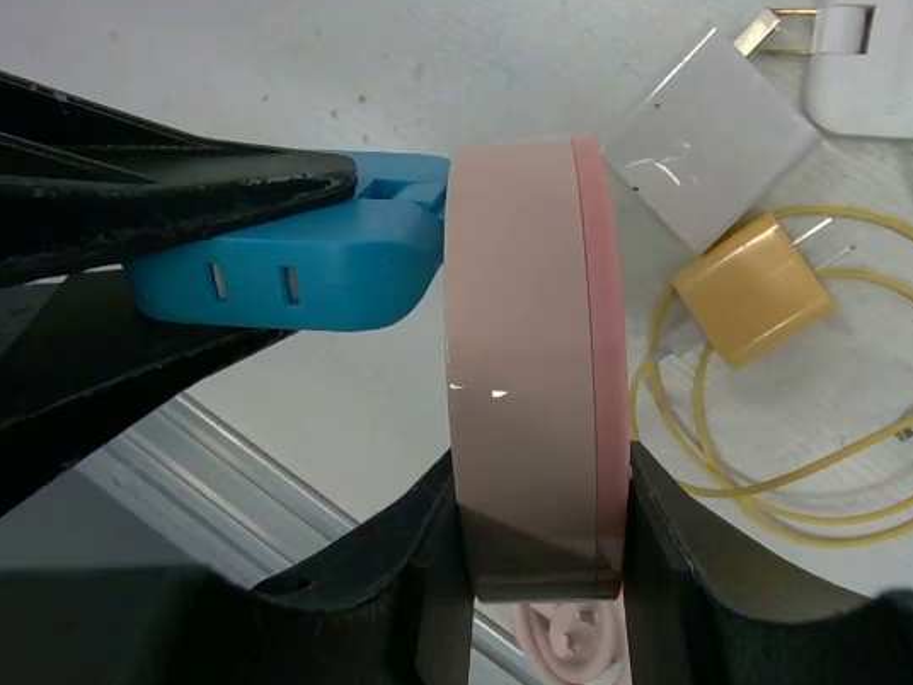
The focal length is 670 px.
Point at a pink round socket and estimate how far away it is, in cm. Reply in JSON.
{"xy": [527, 299], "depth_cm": 10.4}
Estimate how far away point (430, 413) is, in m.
0.318
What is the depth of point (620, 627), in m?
0.304
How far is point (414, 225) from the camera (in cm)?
11.3
